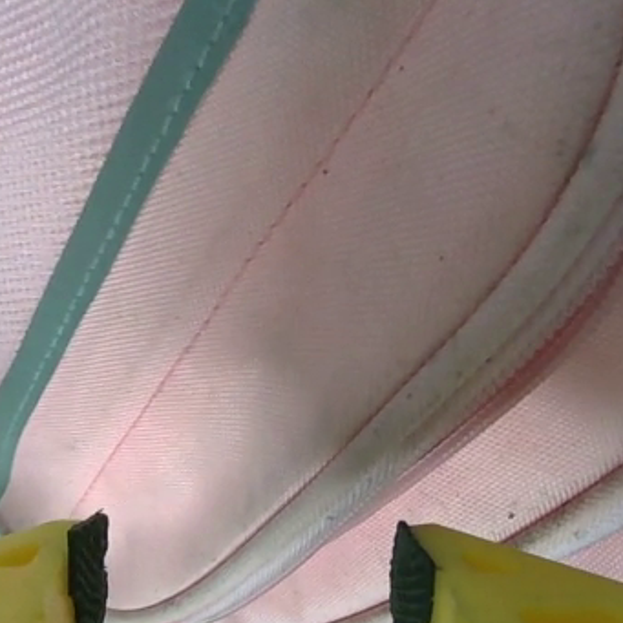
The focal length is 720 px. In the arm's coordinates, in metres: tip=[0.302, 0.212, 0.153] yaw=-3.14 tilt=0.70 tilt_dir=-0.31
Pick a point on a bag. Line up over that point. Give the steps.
Bag: at (549, 161)
Where the gripper would land: (382, 455)
Offset right in the image: about 0.020 m
Offset up in the image: about 0.050 m
Image right, in the arm's axes = (cos(yaw), sin(yaw)) = (cos(-3.14), sin(-3.14)) = (-1.000, -0.002)
Image up, in the arm's axes = (-sin(yaw), cos(yaw)) = (0.002, -1.000)
Move = offset right * image right + offset up * image up = 0.020 * (-1.000, -0.002) + 0.050 * (0.002, -1.000) = (-0.020, -0.050) m
New position = tip + move = (0.302, 0.212) + (-0.020, -0.050) = (0.282, 0.162) m
Length of the move = sqrt((-0.020)^2 + (-0.050)^2) = 0.054 m
Lined up before moving (within 0.02 m)? 0.054 >= 0.02, so no
